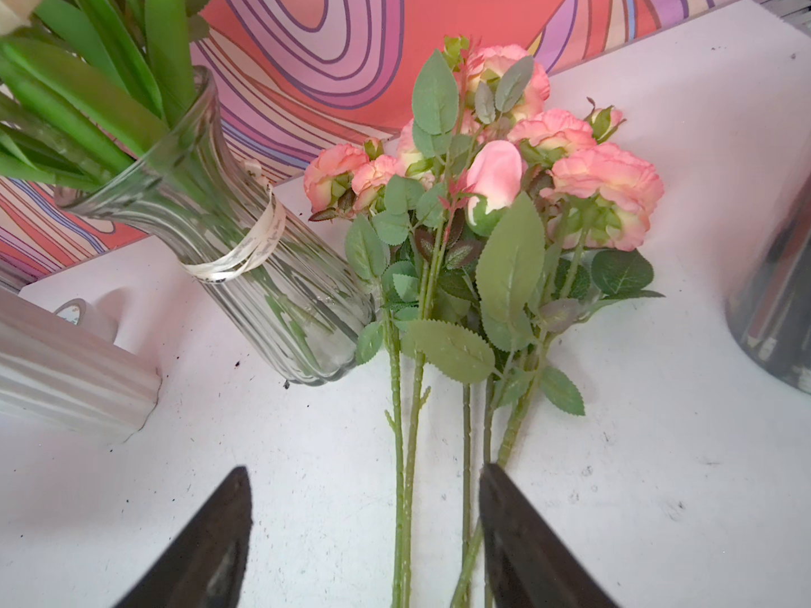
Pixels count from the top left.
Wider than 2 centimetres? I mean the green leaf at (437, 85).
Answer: Yes.
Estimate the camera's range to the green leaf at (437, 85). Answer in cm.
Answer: About 27.6 centimetres.
